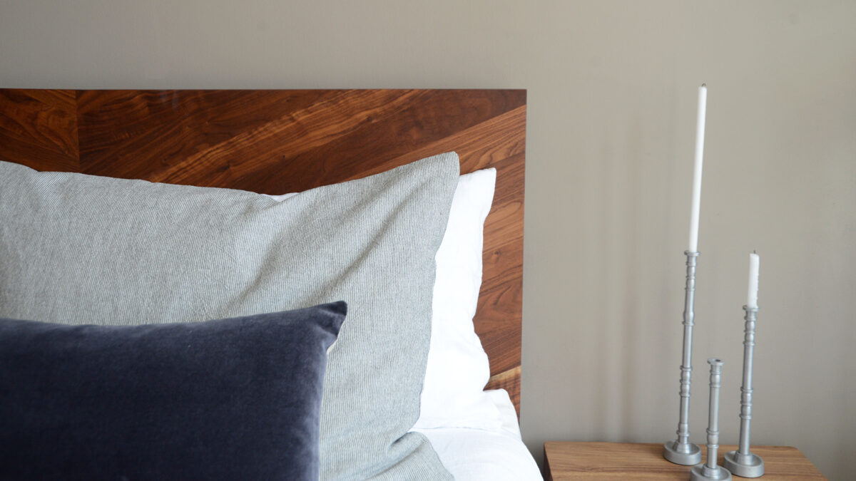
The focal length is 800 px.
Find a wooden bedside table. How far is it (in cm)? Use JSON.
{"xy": [656, 464], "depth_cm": 141.2}
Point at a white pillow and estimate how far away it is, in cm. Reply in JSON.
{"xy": [456, 318], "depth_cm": 128.9}
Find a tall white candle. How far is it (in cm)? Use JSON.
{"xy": [697, 169], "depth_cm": 138.2}
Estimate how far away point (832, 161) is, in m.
1.493
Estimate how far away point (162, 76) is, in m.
1.547
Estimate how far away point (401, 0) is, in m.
1.510
